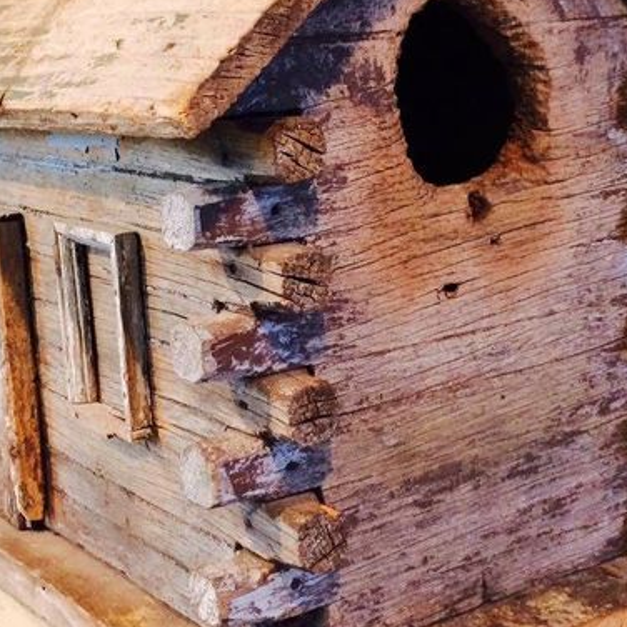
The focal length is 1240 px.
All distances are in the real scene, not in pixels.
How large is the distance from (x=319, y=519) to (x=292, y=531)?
0.03 metres

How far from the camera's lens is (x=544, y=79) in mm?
1158

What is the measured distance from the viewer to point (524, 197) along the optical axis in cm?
117

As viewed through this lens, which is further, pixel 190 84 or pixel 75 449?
pixel 75 449

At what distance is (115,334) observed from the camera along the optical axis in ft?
4.00

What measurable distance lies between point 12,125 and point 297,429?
377mm

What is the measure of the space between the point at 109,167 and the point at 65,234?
0.39 feet

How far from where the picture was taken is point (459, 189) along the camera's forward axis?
3.69 ft

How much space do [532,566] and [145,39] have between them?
635 millimetres

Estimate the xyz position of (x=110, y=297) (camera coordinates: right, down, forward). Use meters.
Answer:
(-0.20, -0.02, 1.22)

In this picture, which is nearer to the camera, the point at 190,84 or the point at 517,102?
the point at 190,84

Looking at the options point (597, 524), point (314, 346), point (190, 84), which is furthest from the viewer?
point (597, 524)

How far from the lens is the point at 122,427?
3.97 ft

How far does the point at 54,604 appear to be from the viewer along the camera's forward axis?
49.9 inches

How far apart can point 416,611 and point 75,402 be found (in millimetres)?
399

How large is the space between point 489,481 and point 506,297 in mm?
176

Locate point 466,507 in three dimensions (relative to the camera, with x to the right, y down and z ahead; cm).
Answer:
(14, 18, 118)

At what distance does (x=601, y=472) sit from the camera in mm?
1276

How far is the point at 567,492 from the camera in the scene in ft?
4.11

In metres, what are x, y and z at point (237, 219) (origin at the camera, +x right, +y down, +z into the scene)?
(-0.06, -0.08, 0.99)

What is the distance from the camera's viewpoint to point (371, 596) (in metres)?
1.13

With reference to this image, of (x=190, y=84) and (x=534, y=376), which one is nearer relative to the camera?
(x=190, y=84)

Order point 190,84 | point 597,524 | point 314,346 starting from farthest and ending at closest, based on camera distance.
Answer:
1. point 597,524
2. point 314,346
3. point 190,84
